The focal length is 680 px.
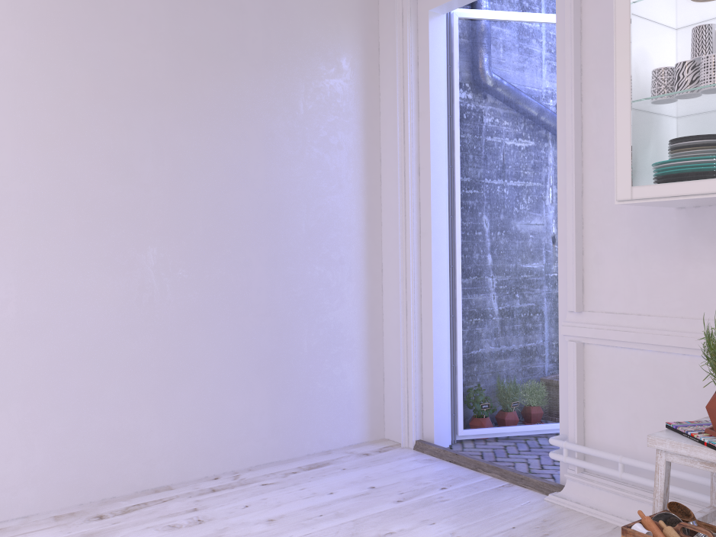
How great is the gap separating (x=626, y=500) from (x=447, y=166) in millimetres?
1928

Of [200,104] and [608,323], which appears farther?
[200,104]

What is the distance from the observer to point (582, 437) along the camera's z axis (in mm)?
2840

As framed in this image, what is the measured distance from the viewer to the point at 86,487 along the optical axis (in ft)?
9.80

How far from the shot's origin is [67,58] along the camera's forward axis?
293 cm

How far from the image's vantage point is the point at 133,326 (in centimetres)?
310

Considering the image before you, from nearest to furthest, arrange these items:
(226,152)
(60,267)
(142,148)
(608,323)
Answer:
(608,323) < (60,267) < (142,148) < (226,152)

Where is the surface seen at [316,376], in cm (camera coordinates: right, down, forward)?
(-22, 59, 369)

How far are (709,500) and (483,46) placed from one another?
8.44ft

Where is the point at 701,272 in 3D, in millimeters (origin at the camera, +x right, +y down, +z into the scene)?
(1240, 15, 2426)

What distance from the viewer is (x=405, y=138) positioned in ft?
12.2

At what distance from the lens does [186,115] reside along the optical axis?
324cm

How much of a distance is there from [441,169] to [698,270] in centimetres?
158

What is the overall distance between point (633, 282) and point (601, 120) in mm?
673

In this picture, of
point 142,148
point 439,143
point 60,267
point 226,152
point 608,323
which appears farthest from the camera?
point 439,143

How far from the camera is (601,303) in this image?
9.08ft

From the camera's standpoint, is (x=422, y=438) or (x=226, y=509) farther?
(x=422, y=438)

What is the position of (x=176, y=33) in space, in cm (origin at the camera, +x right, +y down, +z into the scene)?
(-86, -111, 321)

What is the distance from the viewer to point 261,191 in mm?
3479

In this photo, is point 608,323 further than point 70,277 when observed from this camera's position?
No

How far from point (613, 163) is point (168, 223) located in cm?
199

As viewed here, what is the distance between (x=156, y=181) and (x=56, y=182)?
434 millimetres

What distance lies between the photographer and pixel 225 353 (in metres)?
3.37
